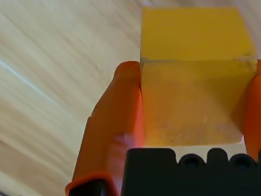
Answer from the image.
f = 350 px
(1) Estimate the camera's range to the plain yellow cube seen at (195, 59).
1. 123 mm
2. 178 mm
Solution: 1
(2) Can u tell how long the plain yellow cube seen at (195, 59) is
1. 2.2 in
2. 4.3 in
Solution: 1
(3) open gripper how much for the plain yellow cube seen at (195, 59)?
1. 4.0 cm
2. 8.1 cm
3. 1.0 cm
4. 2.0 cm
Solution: 1
